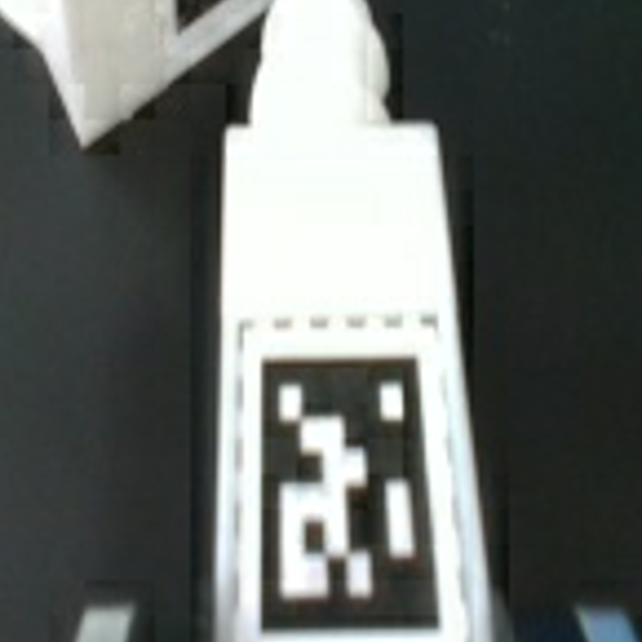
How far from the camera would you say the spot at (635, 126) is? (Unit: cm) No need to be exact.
15 centimetres

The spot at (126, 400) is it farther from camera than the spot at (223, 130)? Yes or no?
no

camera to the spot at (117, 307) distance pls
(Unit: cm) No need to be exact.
12 centimetres

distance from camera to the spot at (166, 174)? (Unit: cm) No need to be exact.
13 centimetres

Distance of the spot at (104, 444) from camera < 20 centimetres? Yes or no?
yes

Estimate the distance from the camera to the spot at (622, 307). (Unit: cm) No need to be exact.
14 centimetres

